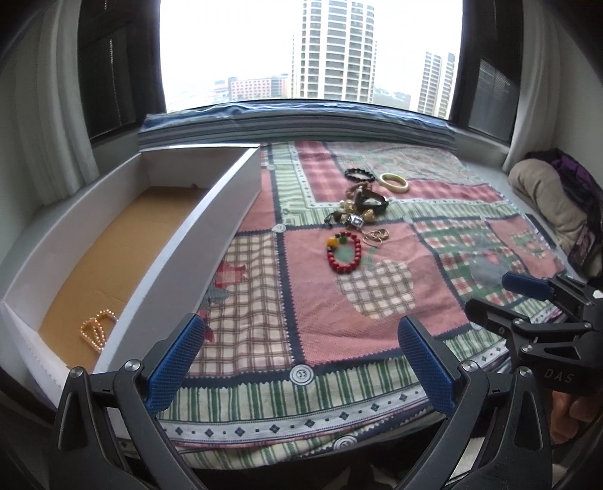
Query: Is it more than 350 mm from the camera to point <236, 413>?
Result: nope
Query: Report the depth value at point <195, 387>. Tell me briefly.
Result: About 188 mm.
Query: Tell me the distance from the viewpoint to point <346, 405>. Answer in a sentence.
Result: It's roughly 185 mm from the lens.
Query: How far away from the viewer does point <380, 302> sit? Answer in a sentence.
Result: It's 281 mm away.
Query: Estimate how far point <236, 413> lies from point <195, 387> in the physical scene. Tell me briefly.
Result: About 51 mm, straight-line.
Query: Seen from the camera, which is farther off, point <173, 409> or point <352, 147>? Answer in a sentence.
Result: Point <352, 147> is the more distant one.
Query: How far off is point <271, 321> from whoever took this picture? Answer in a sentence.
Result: I'd say 258 mm.
